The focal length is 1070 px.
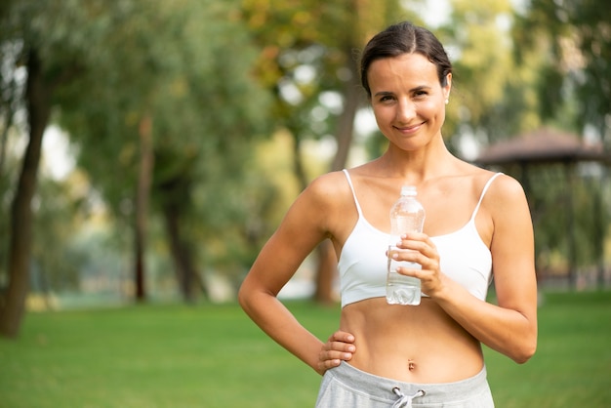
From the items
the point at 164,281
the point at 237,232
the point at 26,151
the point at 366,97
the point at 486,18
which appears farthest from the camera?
the point at 164,281

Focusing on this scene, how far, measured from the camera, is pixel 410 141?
2.81 meters

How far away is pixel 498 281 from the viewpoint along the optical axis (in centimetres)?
274

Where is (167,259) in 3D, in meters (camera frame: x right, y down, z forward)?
(-6.65, 2.66, 51.78)

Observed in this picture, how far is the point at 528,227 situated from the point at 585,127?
2064 centimetres

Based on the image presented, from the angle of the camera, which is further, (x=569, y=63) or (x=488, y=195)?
(x=569, y=63)

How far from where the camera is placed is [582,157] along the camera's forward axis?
85.7ft

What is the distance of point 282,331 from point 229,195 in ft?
90.8

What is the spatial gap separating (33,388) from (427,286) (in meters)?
9.94

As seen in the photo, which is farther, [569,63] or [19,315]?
[569,63]

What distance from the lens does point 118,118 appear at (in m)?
19.1

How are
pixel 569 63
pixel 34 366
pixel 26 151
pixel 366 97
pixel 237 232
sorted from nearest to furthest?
pixel 366 97 → pixel 34 366 → pixel 26 151 → pixel 569 63 → pixel 237 232

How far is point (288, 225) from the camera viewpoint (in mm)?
2971

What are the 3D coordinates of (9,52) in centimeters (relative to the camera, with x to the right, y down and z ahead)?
(-458, -235, 1661)

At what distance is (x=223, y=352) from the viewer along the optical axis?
15344 millimetres

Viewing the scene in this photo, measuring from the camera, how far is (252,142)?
29891 millimetres

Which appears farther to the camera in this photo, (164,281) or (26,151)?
(164,281)

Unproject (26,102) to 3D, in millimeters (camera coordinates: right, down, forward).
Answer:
(-4558, -1652, 17578)

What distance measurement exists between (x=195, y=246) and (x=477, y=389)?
38753 mm

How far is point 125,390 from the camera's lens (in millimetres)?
11453

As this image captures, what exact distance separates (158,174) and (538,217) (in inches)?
501

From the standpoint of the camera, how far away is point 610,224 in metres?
35.3

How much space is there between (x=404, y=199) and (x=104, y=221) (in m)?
36.2
